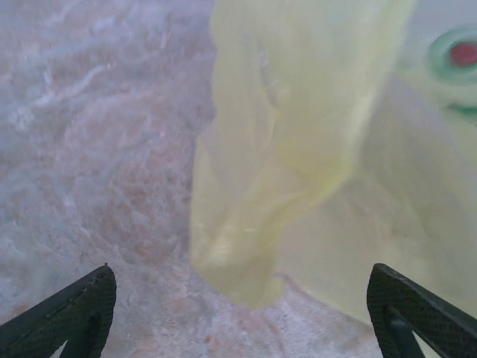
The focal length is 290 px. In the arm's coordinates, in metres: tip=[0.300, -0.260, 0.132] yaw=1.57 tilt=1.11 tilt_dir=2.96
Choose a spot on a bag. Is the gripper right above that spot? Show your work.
Bag: pixel (333, 171)
Spot straight below the gripper: (178, 330)
Offset right in the image ≈ 0.136 m
Offset up in the image ≈ 0.146 m
Image right, in the arm's axes = (cos(yaw), sin(yaw)) = (cos(1.57), sin(1.57)) = (0.001, 1.000)
Image up, in the arm's axes = (-sin(yaw), cos(yaw)) = (-1.000, 0.001)
Move = offset right · image right + offset up · image up = 0.136 · (0.001, 1.000) + 0.146 · (-1.000, 0.001) = (-0.146, 0.136) m
Goal = tip + move = (0.300, -0.260) + (-0.146, 0.136) = (0.154, -0.124) m
Distance to move = √((-0.146)² + 0.136²) = 0.200 m
Lined up (within 0.02 m)? 0.200 ≥ 0.02, so no
